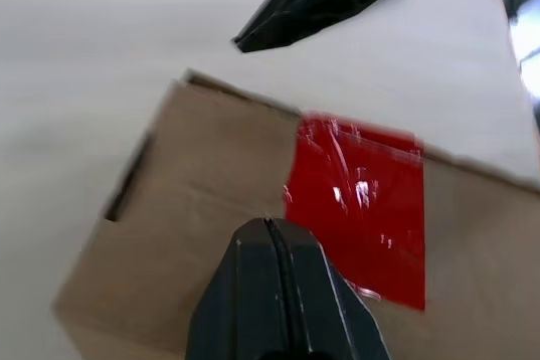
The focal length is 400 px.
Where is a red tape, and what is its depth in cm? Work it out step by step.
Location: (364, 204)
Opposite edges: (286, 213), (423, 213)
Span in pixels = 423 - 286 = 137 px
Real span ≈ 3.8 cm
Depth = focal length × real span / span in pixels = 400 × 3.8 / 137 = 11.1 cm
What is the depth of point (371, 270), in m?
0.101
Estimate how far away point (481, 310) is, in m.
0.100
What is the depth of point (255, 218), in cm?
9.6
